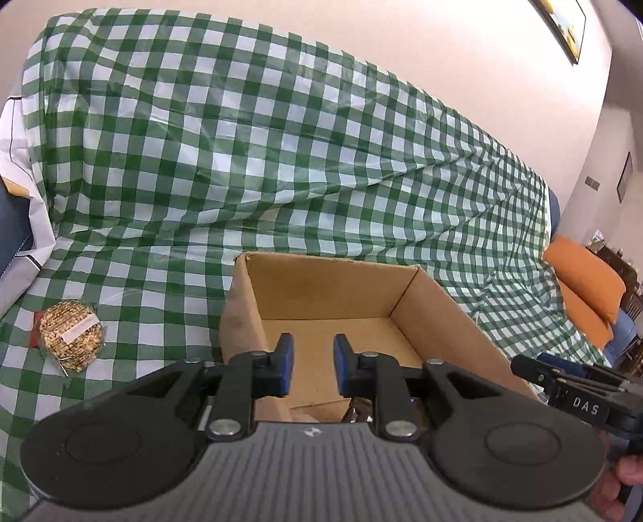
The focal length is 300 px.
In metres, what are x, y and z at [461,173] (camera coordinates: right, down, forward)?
(0.396, -0.257, 0.708)

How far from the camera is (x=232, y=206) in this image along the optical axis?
0.484 m

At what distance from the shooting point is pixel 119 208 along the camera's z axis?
1.394 ft

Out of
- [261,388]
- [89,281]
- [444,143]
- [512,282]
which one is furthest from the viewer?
[512,282]

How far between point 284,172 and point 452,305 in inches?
14.31

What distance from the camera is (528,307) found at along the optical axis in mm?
803

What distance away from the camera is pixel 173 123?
0.395m

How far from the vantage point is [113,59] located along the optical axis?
0.314 metres

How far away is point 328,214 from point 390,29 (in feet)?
1.798

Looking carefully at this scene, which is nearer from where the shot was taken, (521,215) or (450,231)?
(450,231)

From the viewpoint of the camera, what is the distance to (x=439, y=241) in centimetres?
74.5

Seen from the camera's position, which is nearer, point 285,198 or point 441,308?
point 441,308

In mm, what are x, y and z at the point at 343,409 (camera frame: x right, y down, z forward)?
(32, 158, 307)

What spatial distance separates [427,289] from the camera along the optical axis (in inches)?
16.67

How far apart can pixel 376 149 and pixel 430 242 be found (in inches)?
11.46

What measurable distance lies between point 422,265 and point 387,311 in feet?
0.934

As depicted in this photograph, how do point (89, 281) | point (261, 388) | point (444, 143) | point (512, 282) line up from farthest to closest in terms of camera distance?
point (512, 282) → point (444, 143) → point (89, 281) → point (261, 388)

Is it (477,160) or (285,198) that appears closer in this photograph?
(285,198)

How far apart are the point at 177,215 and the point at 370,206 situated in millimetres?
394

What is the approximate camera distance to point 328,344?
389mm

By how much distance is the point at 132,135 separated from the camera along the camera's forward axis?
0.367 metres

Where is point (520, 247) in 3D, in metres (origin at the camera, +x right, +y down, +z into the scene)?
(0.812, -0.081, 0.975)

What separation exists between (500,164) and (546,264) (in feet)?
1.731
